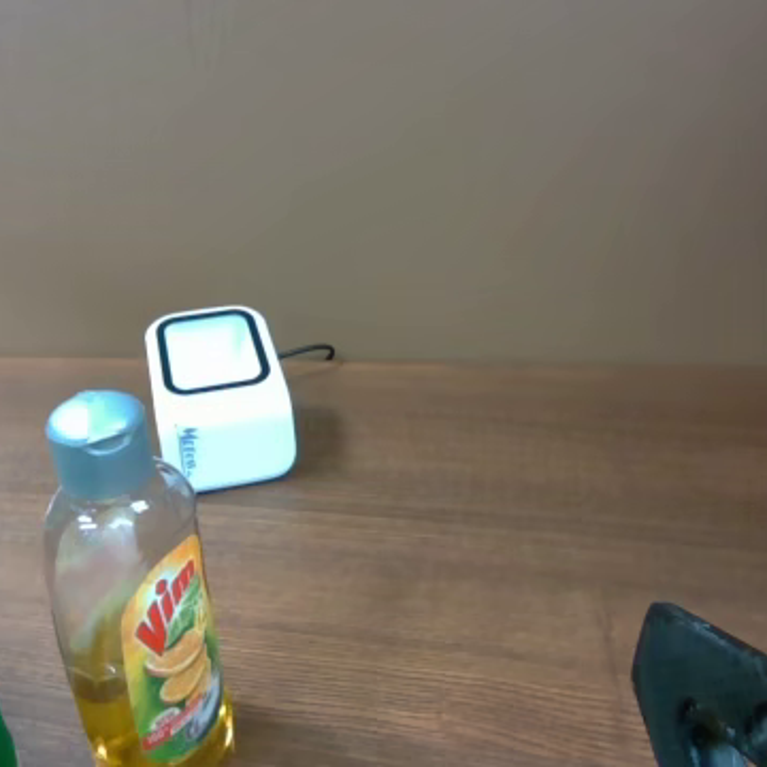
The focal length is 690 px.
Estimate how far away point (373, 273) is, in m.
0.60
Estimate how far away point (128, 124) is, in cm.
58.6
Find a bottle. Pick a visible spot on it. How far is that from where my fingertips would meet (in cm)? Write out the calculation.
Where the fingertips would meet: at (300, 635), depth ≈ 9.5 cm
Bottle: at (122, 533), depth ≈ 22.9 cm
Ahead = object depth − fingertip depth = 22.9 − 9.5 = 13.4 cm
Right of the fingertips ≈ -5.9 cm
Down from the fingertips ≈ 1.5 cm
Distance = √(ahead² + right² + down²) = √(13.4² + (-5.9)² + 1.5²) = 14.7 cm
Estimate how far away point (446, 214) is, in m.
0.57
